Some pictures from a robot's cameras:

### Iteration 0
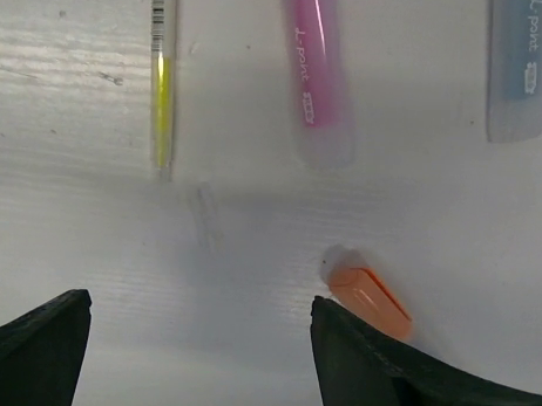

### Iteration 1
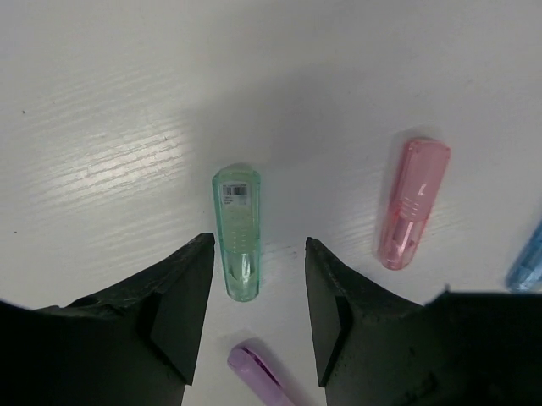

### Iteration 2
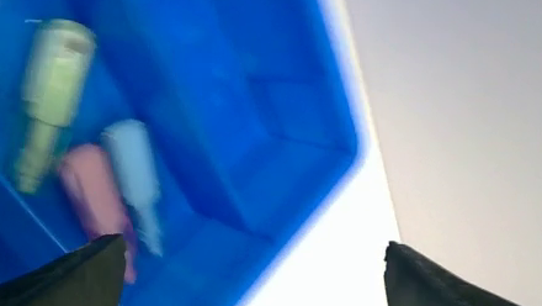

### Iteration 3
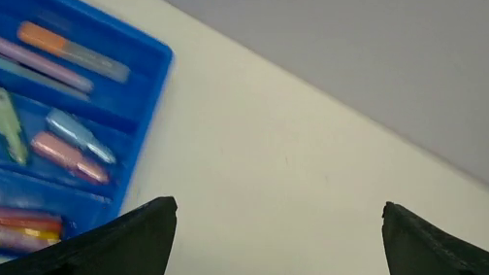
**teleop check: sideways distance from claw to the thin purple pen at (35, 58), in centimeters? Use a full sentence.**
The horizontal offset in the image from the tool tip to the thin purple pen at (35, 58) is 27.4 centimetres to the left.

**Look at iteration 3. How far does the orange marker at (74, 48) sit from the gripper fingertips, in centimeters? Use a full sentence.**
Distance from the claw tips to the orange marker at (74, 48) is estimated at 40.8 centimetres.

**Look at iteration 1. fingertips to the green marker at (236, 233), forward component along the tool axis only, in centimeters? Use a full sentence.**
The gripper's remaining advance to be level with the green marker at (236, 233) is 2.7 centimetres.

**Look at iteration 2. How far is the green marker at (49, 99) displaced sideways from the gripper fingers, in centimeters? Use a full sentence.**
The sideways correction needed to align the end effector with the green marker at (49, 99) is 9.8 centimetres to the left.

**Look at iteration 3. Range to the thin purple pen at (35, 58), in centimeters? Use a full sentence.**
Along the camera's viewing axis, the thin purple pen at (35, 58) is 40.8 centimetres out.

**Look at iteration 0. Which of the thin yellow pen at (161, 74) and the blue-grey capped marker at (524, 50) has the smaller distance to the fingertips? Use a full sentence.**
The jaws are nearer to one of the thin yellow pen at (161, 74) and the blue-grey capped marker at (524, 50), namely the thin yellow pen.

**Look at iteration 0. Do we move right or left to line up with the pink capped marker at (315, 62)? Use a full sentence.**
Relative to the end effector, the pink capped marker at (315, 62) falls on the right.

